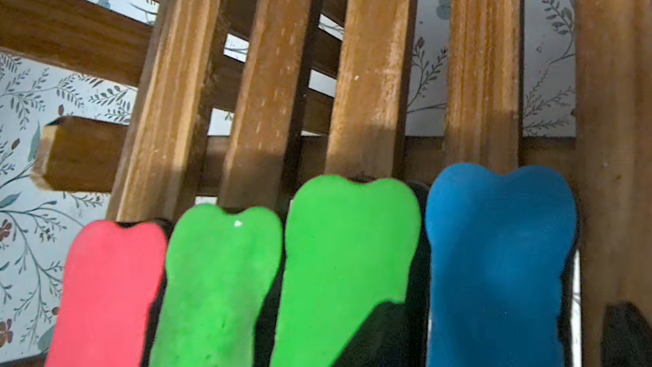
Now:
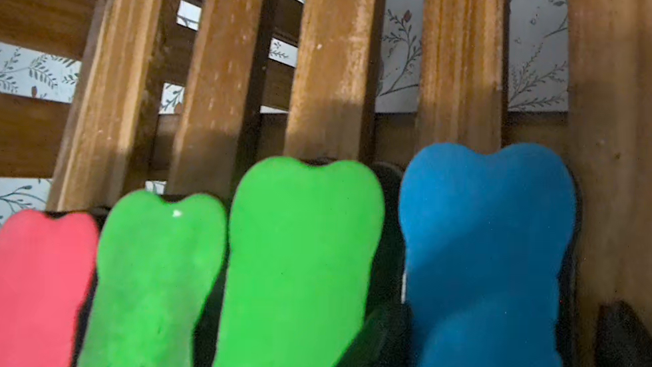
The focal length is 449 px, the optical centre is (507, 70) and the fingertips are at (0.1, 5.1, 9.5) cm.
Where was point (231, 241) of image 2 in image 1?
[286, 248]
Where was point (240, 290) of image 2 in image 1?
[295, 290]
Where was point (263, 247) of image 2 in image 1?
[316, 253]
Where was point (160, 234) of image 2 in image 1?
[223, 241]
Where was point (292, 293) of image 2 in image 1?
[341, 292]
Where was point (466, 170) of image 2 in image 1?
[484, 187]
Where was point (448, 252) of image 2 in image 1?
[468, 257]
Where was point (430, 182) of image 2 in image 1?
[452, 197]
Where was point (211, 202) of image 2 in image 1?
[268, 213]
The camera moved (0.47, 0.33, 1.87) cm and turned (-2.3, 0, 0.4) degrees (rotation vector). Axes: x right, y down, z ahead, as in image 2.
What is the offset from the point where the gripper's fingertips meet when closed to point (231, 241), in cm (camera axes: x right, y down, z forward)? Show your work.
Match in image 1: (286, 248)
Lens distortion: small
With the camera's turn undone = (286, 248) rotated by (2.3, 0, -0.4) degrees = (290, 229)
Disparity in x = 290 - 231 = 59 px
Pixels from centre = 290 - 507 = -217 px
Depth = (focal length × move right - pixels from centre × move ahead) / disparity = (449 × 0.47 - (-217) × 1.87) / 59 = (211.03 - (-405.79)) / 59 = 616.82 / 59 = 10.5 cm
Right of the camera ≈ -6.5 cm
Down from the camera ≈ 3.7 cm
From the fingertips = (right, down, depth) - fingertips = (-6.5, 3.7, 10.5) - (0.1, 5.1, 9.5) = (-6.6, -1.4, 1.0) cm
Between the fingers? no
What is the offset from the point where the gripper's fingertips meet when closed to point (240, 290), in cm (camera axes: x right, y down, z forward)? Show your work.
Match in image 1: (295, 290)
Lens distortion: small
With the camera's turn undone = (295, 290) rotated by (2.3, 0, -0.4) degrees = (300, 270)
Disparity in x = 300 - 240 = 60 px
Pixels from centre = 300 - 507 = -207 px
Depth = (focal length × move right - pixels from centre × move ahead) / disparity = (449 × 0.47 - (-207) × 1.87) / 60 = (211.03 - (-387.09)) / 60 = 598.12 / 60 = 10.0 cm
Right of the camera ≈ -5.9 cm
Down from the camera ≈ 4.6 cm
From the fingertips = (right, down, depth) - fingertips = (-5.9, 4.6, 10.0) - (0.1, 5.1, 9.5) = (-6.0, -0.5, 0.5) cm
Between the fingers? no
